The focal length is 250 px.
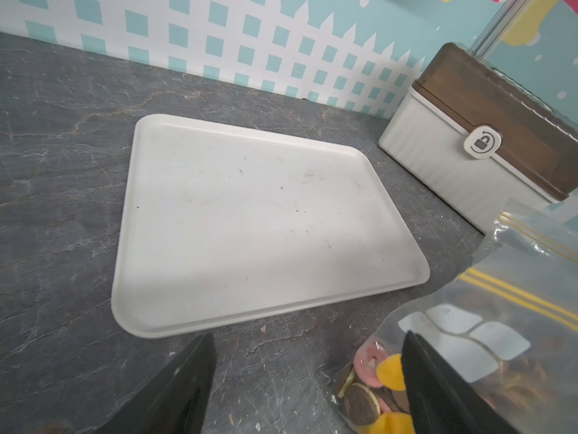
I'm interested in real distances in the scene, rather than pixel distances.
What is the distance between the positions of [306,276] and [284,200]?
0.108 meters

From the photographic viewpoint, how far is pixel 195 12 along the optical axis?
0.420m

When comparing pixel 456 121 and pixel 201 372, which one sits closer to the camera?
pixel 201 372

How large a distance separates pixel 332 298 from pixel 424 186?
1.253ft

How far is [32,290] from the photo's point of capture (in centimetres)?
20.3

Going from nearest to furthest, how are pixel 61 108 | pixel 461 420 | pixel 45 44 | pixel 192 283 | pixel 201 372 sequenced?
1. pixel 461 420
2. pixel 201 372
3. pixel 192 283
4. pixel 61 108
5. pixel 45 44

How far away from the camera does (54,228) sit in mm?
232

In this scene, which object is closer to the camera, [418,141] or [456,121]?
[456,121]

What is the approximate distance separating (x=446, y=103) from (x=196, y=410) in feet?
1.764

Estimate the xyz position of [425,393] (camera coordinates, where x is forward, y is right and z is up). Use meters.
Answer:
(0.078, 0.044, -0.052)

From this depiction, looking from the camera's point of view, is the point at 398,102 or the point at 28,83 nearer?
the point at 28,83

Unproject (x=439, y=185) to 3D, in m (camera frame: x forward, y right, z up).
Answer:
(0.504, 0.322, 0.063)

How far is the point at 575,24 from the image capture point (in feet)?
1.566

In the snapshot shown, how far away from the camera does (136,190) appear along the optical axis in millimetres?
277

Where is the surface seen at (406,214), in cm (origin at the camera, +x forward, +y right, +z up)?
(44.2, 21.7, 0.4)

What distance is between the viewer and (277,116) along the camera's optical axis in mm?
477

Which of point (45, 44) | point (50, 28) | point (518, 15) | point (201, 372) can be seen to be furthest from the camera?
point (518, 15)

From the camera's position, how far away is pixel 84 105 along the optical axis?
323mm

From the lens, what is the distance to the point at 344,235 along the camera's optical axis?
348 millimetres

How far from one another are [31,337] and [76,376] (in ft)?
0.135

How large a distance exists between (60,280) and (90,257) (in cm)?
2.4

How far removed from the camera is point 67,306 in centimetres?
20.4

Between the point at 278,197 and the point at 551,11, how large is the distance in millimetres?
758
